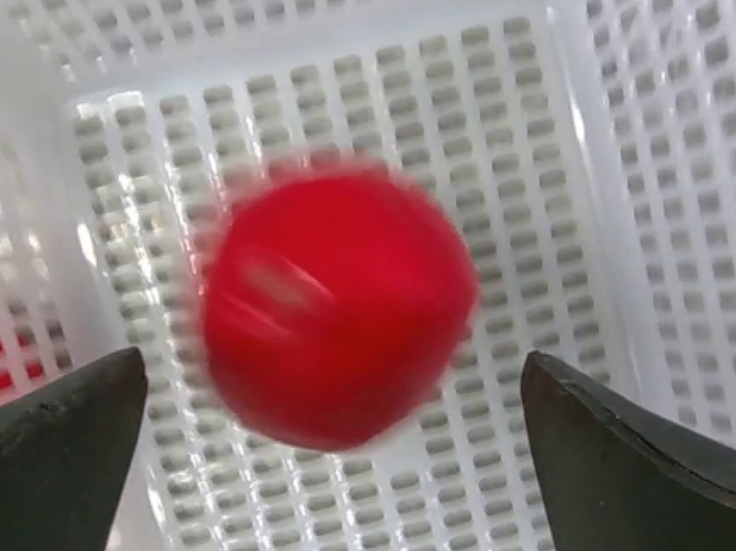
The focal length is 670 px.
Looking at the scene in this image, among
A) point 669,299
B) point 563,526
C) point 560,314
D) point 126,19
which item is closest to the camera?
point 563,526

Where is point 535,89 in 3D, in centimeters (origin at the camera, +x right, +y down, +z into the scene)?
(6.2, -6.9, 25.0)

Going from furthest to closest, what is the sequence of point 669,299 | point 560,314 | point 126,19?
point 560,314
point 669,299
point 126,19

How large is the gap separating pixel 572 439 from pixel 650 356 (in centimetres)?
14.4

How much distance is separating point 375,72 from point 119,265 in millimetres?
117

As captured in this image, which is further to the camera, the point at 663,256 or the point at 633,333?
the point at 633,333

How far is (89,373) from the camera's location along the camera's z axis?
0.414ft

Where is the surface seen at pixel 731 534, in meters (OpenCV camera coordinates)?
(0.037, 0.026, 0.068)

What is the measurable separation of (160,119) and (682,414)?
214 millimetres

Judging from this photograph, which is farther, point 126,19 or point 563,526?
point 126,19

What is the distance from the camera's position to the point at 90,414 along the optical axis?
4.74 inches

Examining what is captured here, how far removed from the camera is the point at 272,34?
237 millimetres

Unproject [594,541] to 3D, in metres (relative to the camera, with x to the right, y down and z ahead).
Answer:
(0.036, 0.043, 0.106)

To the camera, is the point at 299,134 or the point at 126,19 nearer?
the point at 126,19

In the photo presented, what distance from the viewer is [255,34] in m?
0.234

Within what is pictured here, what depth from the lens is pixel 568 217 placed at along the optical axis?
250 mm

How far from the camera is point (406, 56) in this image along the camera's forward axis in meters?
0.246

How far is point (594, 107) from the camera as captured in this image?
246 millimetres

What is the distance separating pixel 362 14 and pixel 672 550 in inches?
8.21

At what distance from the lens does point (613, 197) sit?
0.808ft

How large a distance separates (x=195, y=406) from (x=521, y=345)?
12.2 cm

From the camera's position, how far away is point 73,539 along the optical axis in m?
0.113

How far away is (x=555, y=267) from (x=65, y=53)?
0.187 meters
